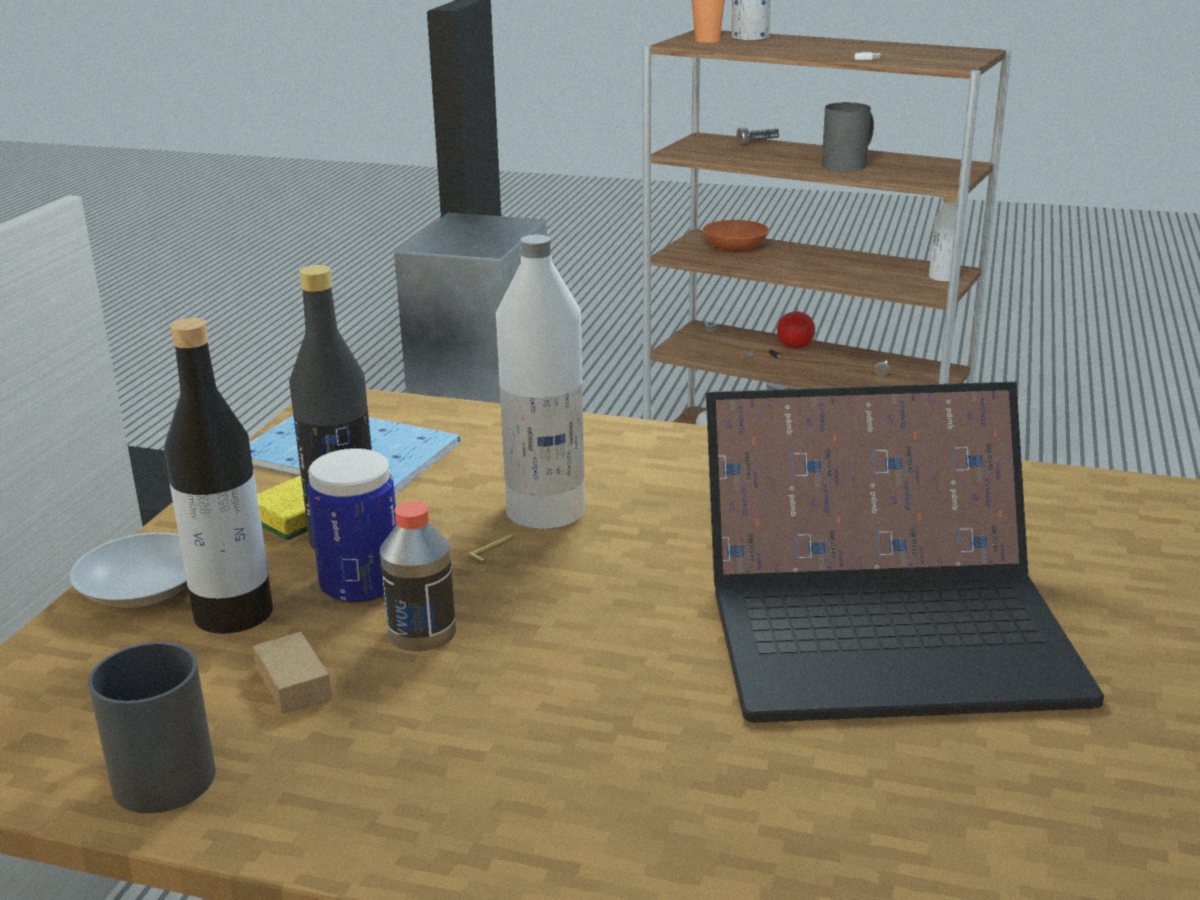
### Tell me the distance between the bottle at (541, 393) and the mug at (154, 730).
Approximately 1.8 ft.

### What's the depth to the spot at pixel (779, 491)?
Approximately 4.4 ft.

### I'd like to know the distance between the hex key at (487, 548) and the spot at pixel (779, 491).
Approximately 1.0 ft.

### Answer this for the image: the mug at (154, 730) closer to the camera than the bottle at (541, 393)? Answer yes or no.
Yes.

